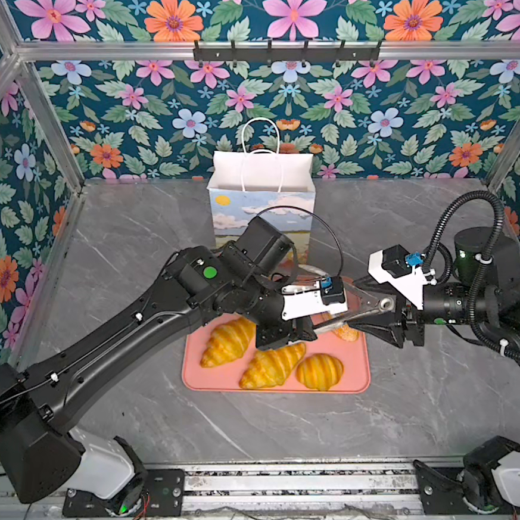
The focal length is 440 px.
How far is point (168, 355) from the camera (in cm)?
93.0
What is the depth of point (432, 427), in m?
0.832
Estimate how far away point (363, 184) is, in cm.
123.7
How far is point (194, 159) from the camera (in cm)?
121.5
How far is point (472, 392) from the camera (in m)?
0.874
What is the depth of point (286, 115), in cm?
110.5
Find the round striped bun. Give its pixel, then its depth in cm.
(320, 371), 84.5 cm
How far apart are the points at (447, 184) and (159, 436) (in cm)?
96.3
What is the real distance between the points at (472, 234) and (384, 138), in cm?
65.7
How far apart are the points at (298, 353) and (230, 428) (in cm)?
19.4
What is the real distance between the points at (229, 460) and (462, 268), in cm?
56.1
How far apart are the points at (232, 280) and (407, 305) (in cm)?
24.2
